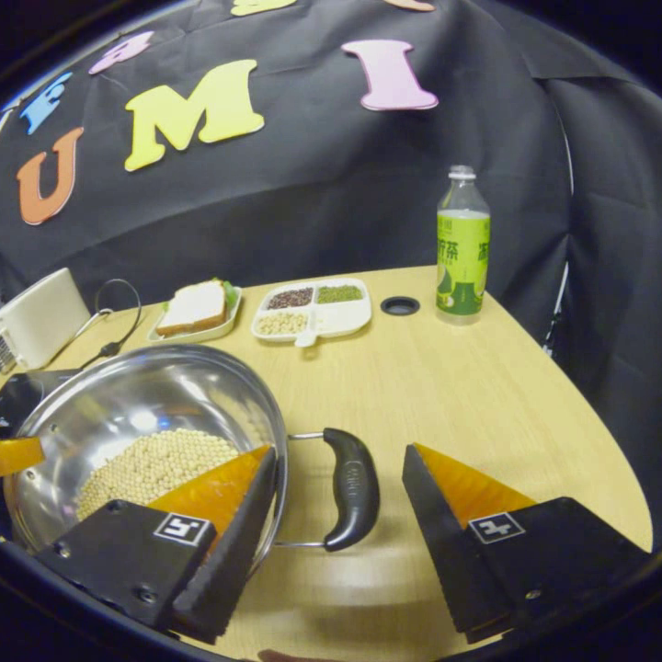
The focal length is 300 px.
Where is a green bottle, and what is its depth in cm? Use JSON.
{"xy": [462, 214], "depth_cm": 26.4}
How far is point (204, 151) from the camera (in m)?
0.50
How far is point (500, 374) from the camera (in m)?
0.26
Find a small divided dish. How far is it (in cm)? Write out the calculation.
Pixel: (327, 320)
Opposite edges: (252, 321), (370, 304)
Span in pixels = sqrt((370 - 252)^2 + (321 - 304)^2) = 119 px
Physical span: about 16.6 cm
Distance = focal length * physical span / span in pixels = 300 * 16.6 / 119 = 41.8 cm
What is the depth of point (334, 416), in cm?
25.4
